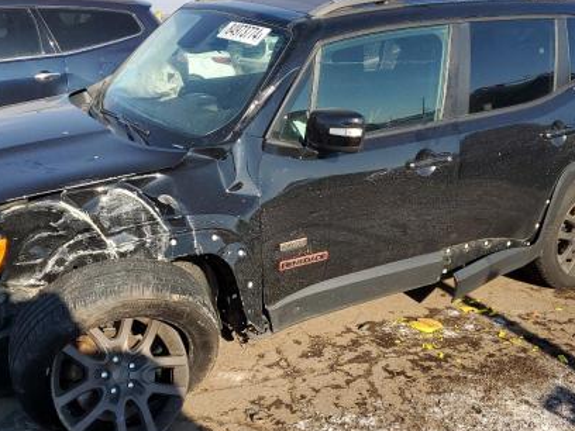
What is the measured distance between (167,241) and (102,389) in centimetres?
70

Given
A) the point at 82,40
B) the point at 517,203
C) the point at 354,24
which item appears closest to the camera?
the point at 354,24

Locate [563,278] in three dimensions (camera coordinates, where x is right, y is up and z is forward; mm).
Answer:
(1874, -427, 4576)

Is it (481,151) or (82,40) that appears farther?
(82,40)

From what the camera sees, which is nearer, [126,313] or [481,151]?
[126,313]

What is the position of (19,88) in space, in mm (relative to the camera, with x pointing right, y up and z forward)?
(-2624, 1247, 6563)

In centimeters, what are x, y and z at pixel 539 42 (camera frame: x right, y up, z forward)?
(153, 105, 411)

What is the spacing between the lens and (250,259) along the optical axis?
3129 mm

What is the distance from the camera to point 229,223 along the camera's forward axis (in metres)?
3.03

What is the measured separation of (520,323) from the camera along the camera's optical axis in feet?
13.9

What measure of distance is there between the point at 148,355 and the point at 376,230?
1.34 metres

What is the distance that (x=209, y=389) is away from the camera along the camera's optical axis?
11.3 ft

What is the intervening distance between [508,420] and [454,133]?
4.95ft

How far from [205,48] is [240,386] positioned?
183 cm

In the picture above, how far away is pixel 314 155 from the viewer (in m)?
3.23

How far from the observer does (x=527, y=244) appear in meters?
4.25

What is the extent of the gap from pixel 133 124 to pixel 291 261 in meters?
1.05

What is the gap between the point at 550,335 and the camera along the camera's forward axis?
406 cm

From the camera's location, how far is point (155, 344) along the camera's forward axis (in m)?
3.05

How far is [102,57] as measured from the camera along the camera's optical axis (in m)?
6.95

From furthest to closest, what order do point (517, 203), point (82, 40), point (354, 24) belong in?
point (82, 40) > point (517, 203) > point (354, 24)

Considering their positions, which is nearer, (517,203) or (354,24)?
(354,24)

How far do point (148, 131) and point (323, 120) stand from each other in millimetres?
881
